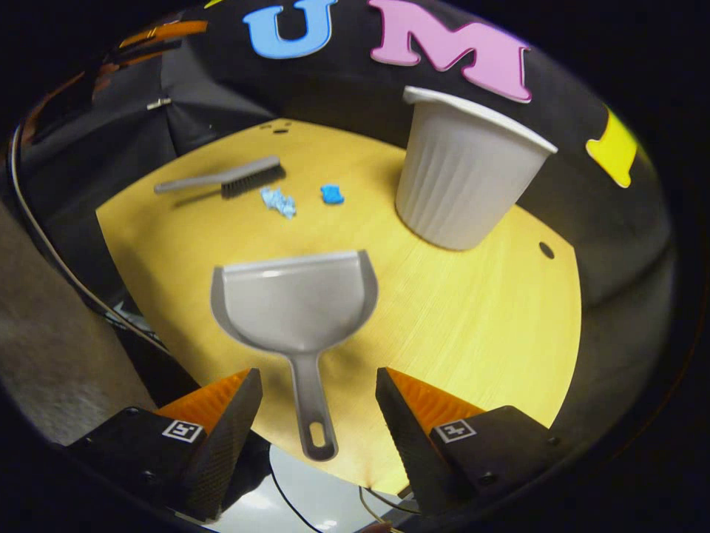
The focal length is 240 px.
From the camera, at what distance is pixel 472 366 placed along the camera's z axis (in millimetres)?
246

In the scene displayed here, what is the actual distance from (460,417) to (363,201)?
386 mm

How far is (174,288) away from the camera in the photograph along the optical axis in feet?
0.814

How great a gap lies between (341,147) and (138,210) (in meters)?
0.528

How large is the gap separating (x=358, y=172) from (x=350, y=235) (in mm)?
212

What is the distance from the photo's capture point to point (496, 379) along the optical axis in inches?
9.25

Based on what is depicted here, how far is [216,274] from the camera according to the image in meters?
0.253

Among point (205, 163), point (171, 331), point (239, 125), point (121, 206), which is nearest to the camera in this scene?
point (171, 331)

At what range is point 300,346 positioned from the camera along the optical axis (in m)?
0.237

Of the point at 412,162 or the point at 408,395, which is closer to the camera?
the point at 408,395

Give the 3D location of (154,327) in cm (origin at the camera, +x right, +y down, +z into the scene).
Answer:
(-25.0, 8.9, 20.8)

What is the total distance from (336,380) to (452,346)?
0.486 feet

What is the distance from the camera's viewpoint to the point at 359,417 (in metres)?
0.195

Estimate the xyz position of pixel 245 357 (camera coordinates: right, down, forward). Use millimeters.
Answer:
(-116, 112, 217)

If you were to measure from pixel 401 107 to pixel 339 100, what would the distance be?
7.88 inches

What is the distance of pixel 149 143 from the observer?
0.477 metres

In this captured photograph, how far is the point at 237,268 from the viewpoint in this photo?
27.3 cm

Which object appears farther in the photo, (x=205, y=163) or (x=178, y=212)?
(x=205, y=163)

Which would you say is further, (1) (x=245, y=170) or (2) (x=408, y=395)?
(1) (x=245, y=170)

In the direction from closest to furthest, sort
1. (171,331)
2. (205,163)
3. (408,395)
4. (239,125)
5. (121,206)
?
(408,395)
(171,331)
(121,206)
(205,163)
(239,125)

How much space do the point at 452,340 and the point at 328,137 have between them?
0.665 meters

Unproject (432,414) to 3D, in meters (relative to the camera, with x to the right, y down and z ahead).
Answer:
(0.040, 0.077, 0.086)

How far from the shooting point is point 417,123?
231mm
